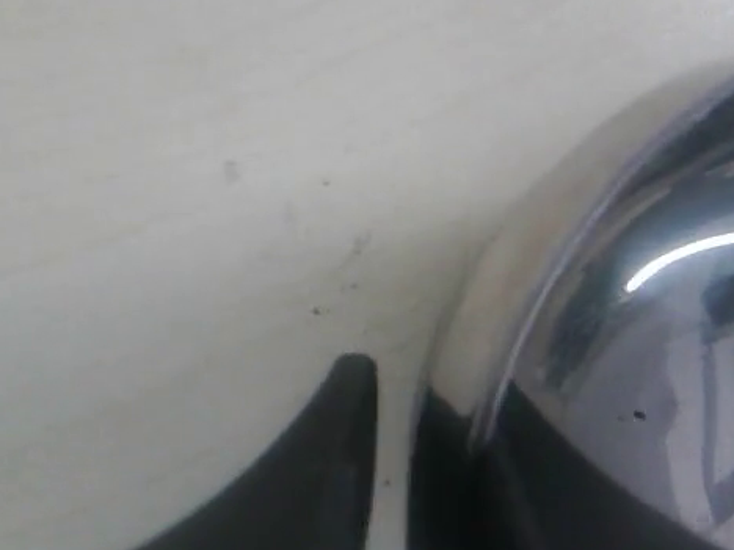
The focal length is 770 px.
Operator: Looking at this photo, what's the depth of the spot at (231, 243)? Measure in millimeters. Tell me briefly.
Robot: The spot at (231, 243) has a depth from the camera of 140mm.
Operator: What's the distance to the spot at (229, 467) from the camera position? Measure in millimeters. Tell me briefly.
Robot: In camera coordinates, the spot at (229, 467) has a depth of 143mm.
Operator: Distance of the spot at (479, 196) relative to the spot at (457, 104)? Measure in millimeters. Tell me briefly.
Robot: Measured in 3D, the distance from the spot at (457, 104) to the spot at (479, 196) is 19mm.
Operator: What's the camera's distance to the spot at (68, 494)? Measure in millimeters. Tell me briefly.
Robot: In this image, the depth of the spot at (68, 494) is roughly 135mm.
